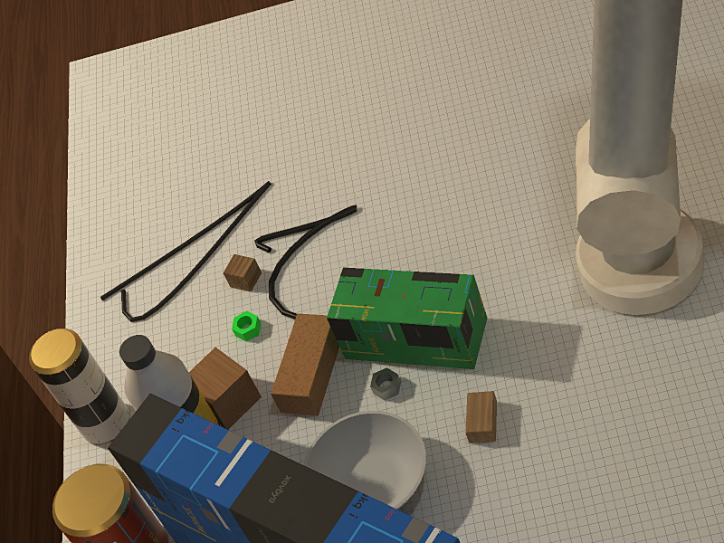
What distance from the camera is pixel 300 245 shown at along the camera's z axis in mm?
1625

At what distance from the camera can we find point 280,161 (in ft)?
5.619

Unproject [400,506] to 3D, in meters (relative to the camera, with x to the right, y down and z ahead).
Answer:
(0.035, 0.211, 1.364)

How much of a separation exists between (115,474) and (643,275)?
52.8cm

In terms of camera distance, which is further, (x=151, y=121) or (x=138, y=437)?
(x=151, y=121)

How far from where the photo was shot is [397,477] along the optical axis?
141.5 centimetres

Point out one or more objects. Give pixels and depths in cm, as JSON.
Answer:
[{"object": "box", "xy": [408, 317], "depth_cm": 143.9}]

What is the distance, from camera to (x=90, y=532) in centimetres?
133.6

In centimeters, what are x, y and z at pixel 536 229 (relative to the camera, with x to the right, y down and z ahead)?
(17.9, -4.3, 156.0)

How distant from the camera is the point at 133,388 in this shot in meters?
1.389

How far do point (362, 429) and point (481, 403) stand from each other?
116 millimetres

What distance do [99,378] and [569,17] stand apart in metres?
0.684

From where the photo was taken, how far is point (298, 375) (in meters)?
1.477

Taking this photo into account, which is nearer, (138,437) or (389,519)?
(389,519)

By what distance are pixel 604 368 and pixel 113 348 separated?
51.9 centimetres

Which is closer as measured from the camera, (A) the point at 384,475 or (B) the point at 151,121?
(A) the point at 384,475

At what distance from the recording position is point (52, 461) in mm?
2447

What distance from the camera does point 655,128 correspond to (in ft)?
4.260
